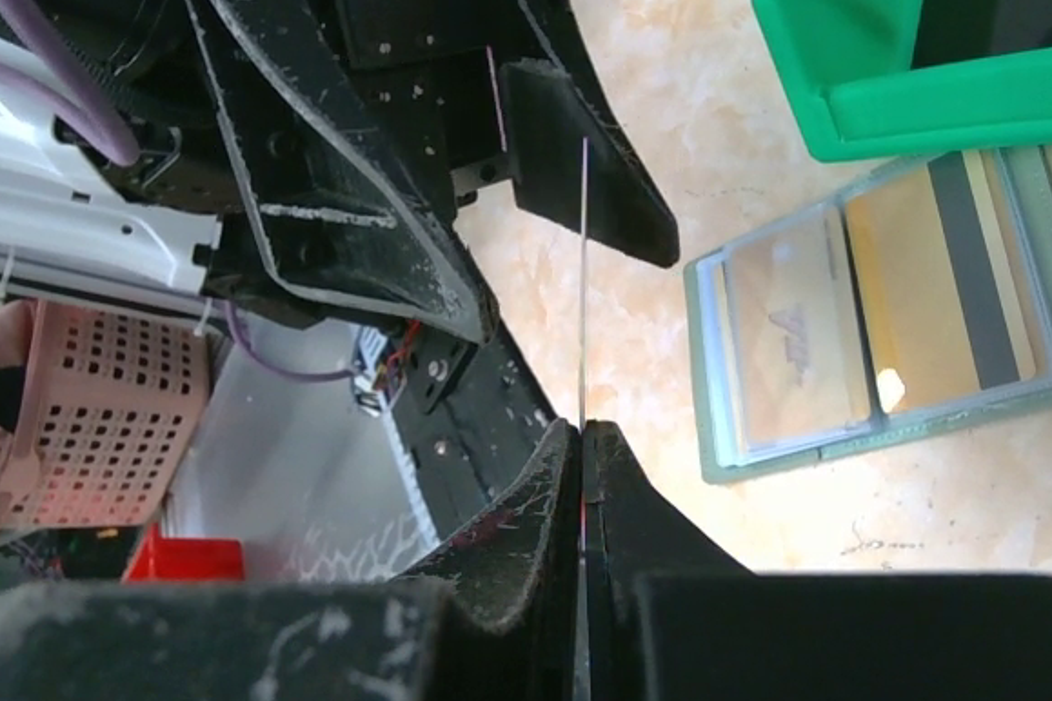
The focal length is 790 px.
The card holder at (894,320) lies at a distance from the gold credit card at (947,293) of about 2 centimetres.
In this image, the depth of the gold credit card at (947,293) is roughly 27 centimetres.
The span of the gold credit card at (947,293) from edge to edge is 6 centimetres.
